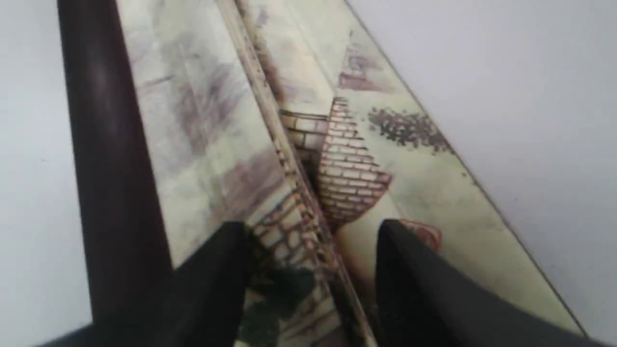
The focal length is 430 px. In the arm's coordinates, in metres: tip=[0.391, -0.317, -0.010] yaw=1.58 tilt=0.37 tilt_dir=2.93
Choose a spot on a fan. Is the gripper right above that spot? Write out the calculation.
Fan: at (346, 164)
Spot straight below the gripper: (309, 253)
Offset right in the image ≈ 0.014 m
Offset up in the image ≈ 0.024 m
Image right, in the arm's axes = (cos(yaw), sin(yaw)) = (cos(1.58), sin(1.58)) = (-0.009, 1.000)
Image up, in the arm's axes = (-sin(yaw), cos(yaw)) = (-1.000, -0.009)
Move = offset right · image right + offset up · image up = 0.014 · (-0.009, 1.000) + 0.024 · (-1.000, -0.009) = (-0.024, 0.014) m
Goal = tip + move = (0.391, -0.317) + (-0.024, 0.014) = (0.367, -0.303) m
Distance to move = √((-0.024)² + 0.014²) = 0.028 m
Lined up (within 0.02 m)? 0.028 ≥ 0.02, so no
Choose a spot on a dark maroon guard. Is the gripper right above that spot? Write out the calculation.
Dark maroon guard: at (106, 158)
Spot straight below the gripper: (309, 253)
Offset right in the image ≈ -0.058 m
Offset up in the image ≈ 0.027 m
Image right, in the arm's axes = (cos(yaw), sin(yaw)) = (cos(1.58), sin(1.58)) = (-0.009, 1.000)
Image up, in the arm's axes = (-sin(yaw), cos(yaw)) = (-1.000, -0.009)
Move = offset right · image right + offset up · image up = -0.058 · (-0.009, 1.000) + 0.027 · (-1.000, -0.009) = (-0.026, -0.058) m
Goal = tip + move = (0.391, -0.317) + (-0.026, -0.058) = (0.365, -0.375) m
Distance to move = √((-0.026)² + (-0.058)²) = 0.064 m
Lined up (within 0.02 m)? 0.064 ≥ 0.02, so no
